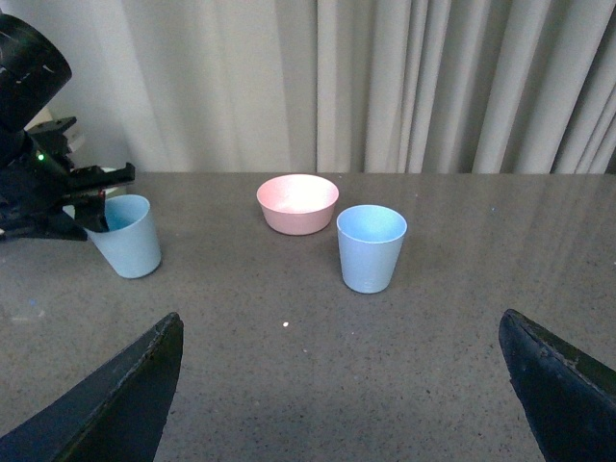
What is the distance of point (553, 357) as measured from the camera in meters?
0.080

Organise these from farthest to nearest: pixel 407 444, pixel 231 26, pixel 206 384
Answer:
pixel 231 26
pixel 206 384
pixel 407 444

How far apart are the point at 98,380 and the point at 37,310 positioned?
445mm

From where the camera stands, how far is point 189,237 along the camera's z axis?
54.8 centimetres

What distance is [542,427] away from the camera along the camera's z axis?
0.084 meters

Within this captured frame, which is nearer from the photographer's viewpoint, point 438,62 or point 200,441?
point 200,441

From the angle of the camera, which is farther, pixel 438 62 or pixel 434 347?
pixel 438 62

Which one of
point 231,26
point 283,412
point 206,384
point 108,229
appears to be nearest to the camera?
point 283,412

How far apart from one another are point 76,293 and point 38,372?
11.3cm

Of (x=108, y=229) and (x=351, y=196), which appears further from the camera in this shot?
(x=351, y=196)

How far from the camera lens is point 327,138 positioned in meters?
0.688

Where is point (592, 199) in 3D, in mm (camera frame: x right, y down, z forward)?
(475, -60, 634)

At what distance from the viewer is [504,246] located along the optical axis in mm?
524

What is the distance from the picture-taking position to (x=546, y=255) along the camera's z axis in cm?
50.6

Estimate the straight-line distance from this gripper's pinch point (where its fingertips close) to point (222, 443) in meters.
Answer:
0.258

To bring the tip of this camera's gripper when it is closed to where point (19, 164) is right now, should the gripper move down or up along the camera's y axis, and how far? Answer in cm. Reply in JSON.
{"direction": "up", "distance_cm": 8.1}

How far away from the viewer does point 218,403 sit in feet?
1.083

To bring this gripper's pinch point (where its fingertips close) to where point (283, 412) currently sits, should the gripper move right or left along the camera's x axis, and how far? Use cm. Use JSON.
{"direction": "left", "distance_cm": 2.9}

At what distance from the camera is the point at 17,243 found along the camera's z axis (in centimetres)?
54.0

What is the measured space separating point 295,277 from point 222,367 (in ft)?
0.482

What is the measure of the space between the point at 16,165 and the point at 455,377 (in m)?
0.420

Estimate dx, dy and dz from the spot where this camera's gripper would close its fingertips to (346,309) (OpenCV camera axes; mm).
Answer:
(35, 59, 324)

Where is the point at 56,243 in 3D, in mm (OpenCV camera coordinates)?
(-356, 12, 537)

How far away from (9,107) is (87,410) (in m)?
0.309

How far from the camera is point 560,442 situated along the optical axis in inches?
3.12

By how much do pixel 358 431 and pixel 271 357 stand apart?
106mm

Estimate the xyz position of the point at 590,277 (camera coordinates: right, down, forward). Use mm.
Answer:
(348, 52, 468)
